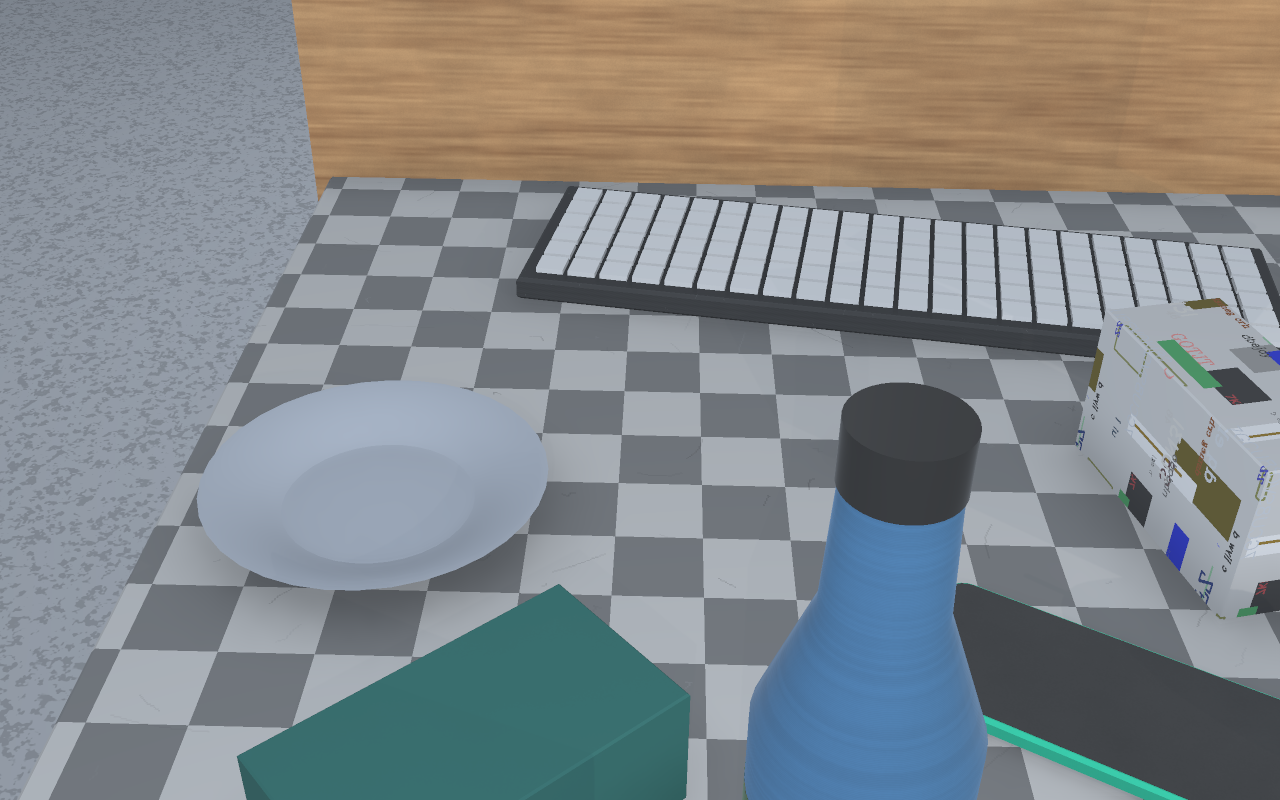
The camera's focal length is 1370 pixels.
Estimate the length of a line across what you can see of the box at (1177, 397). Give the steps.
True size ≈ 12.6 cm
Endpoints: (1177, 302), (1177, 568)
Size in pixels = 568 - 302 = 266 px
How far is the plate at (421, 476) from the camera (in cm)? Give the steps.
True size ≈ 15.6 cm
Endpoints: (199, 514), (545, 456)
Size in pixels = √((545 - 199)² + (514 - 456)²) = 351 px
Depth = focal length × true size / size in pixels = 1370 × 15.6 / 351 = 60.9 cm
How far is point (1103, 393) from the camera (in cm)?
65.2
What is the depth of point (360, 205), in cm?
90.2
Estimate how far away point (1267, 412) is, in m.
0.571
